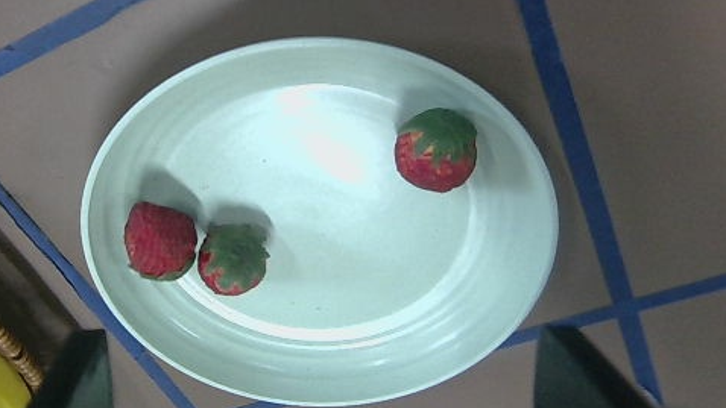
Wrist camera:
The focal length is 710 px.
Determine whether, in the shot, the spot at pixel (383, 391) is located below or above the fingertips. Below.
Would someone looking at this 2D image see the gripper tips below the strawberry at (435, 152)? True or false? True.
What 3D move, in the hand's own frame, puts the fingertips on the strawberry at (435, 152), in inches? Right by 1.8 in, up by 0.9 in and forward by 4.3 in.
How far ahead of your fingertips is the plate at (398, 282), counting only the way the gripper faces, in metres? Approximately 0.165 m.
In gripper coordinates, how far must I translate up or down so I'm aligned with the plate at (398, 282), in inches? Down by 2.0 in.
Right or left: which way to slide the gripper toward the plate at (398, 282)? Right.
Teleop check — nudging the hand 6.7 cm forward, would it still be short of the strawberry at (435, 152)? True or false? True.
